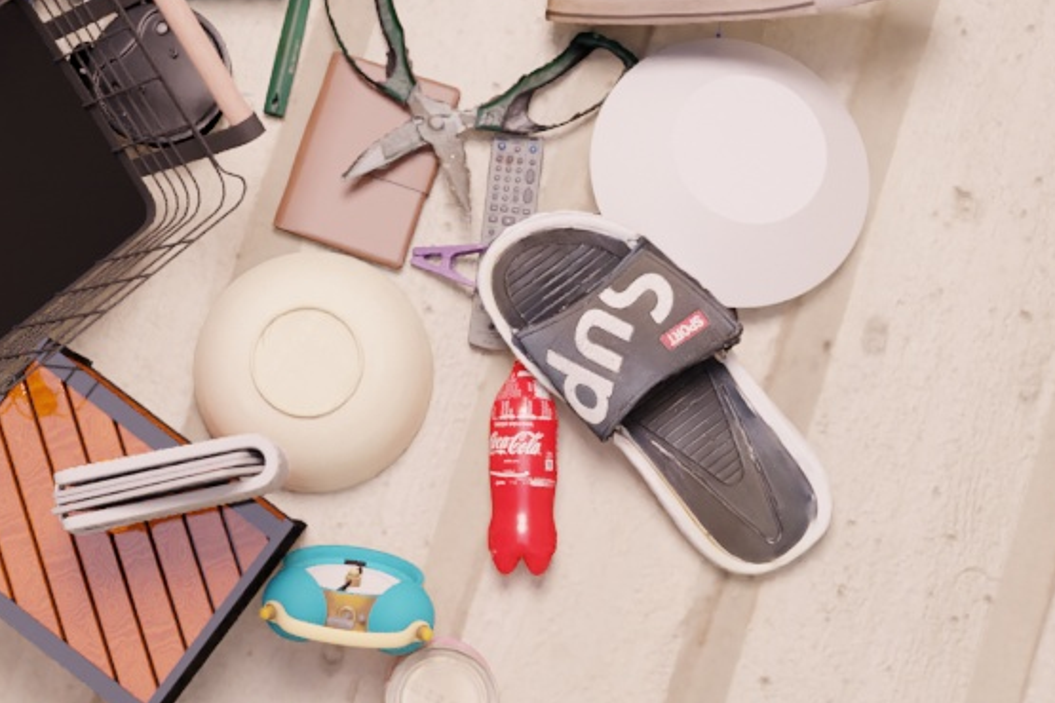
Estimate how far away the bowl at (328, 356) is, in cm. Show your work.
Edge pixels: (310, 247), (310, 494)
True size across the view ≈ 14.9 cm
Apparent size = 494 − 247 = 247 px
Focal length ≈ 1740 px
Distance = focal length × true size / apparent size = 1740 × 14.9 / 247 = 105.0 cm
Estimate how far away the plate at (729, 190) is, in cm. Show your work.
Edge pixels: (620, 79), (852, 250)
True size across the view ≈ 17.3 cm
Apparent size = √((852 − 620)² + (250 − 79)²) = 288 px
Distance = focal length × true size / apparent size = 1740 × 17.3 / 288 = 104.5 cm
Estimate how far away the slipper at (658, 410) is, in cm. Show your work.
Edge pixels: (520, 222), (818, 541)
True size across the view ≈ 25.5 cm
Apparent size = √((818 − 520)² + (541 − 222)²) = 437 px
Distance = focal length × true size / apparent size = 1740 × 25.5 / 437 = 101.5 cm
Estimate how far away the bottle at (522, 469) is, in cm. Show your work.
Edge pixels: (515, 363), (513, 572)
True size across the view ≈ 12.6 cm
Apparent size = √((515 − 513)² + (572 − 363)²) = 209 px
Distance = focal length × true size / apparent size = 1740 × 12.6 / 209 = 104.9 cm
